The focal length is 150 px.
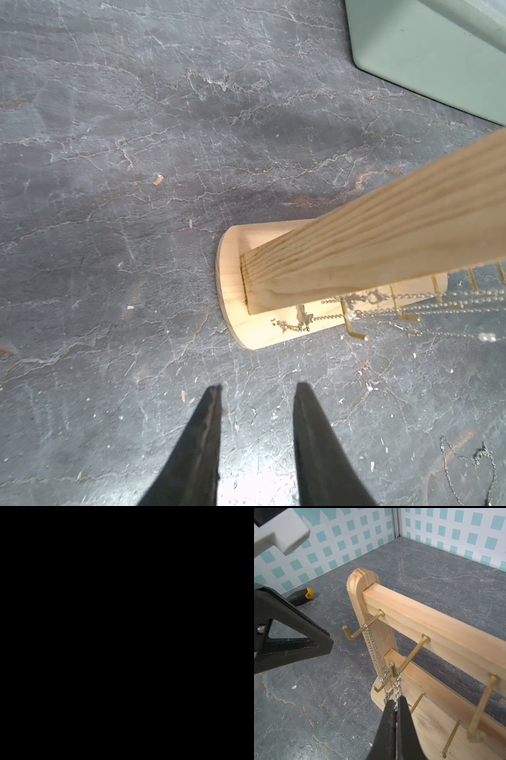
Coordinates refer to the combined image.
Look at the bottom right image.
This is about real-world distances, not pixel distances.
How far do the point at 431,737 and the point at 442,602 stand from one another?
0.896 feet

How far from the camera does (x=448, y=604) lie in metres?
0.352

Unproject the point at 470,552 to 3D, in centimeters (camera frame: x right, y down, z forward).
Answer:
(31.1, -26.1, 48.0)

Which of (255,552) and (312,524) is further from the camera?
(312,524)

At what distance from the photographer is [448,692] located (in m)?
0.155

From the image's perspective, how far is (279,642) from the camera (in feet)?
0.569

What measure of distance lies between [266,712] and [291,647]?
0.189 meters

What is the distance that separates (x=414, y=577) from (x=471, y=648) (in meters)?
0.409

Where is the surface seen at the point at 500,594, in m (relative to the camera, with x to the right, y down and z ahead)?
(0.296, -0.090, 0.339)

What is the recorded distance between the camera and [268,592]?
15.4 cm

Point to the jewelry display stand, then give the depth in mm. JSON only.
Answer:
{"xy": [452, 640], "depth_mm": 84}

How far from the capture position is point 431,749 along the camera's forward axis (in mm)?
195

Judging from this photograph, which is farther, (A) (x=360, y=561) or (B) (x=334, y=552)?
(B) (x=334, y=552)

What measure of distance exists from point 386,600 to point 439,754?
0.627 ft

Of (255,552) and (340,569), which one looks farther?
(340,569)

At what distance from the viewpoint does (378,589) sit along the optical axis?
121mm

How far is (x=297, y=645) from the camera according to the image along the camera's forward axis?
0.177 meters

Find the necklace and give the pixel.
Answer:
[397, 683]

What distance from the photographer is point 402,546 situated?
1.949 feet
